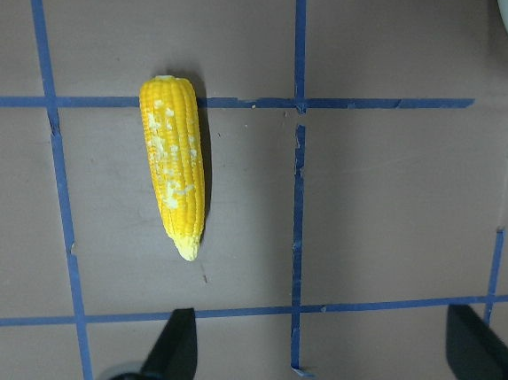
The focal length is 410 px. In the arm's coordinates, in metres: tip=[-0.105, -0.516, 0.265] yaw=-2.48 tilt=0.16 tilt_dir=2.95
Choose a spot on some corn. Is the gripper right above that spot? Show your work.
Corn: at (173, 163)
Going straight down, the gripper lands at: (270, 163)
Offset right in the picture ≈ -0.091 m
Offset up in the picture ≈ 0.014 m
Picture right, in the arm's axes = (cos(yaw), sin(yaw)) = (cos(-2.48), sin(-2.48)) = (-0.789, -0.614)
Picture up, in the arm's axes = (-sin(yaw), cos(yaw)) = (0.614, -0.789)
Move = offset right × picture right + offset up × picture up = -0.091 × (-0.789, -0.614) + 0.014 × (0.614, -0.789) = (0.080, 0.045) m
Goal = tip + move = (-0.105, -0.516) + (0.080, 0.045) = (-0.025, -0.471) m
Distance to move = √(0.080² + 0.045²) = 0.092 m
Lined up (within 0.02 m)? 0.092 ≥ 0.02, so no
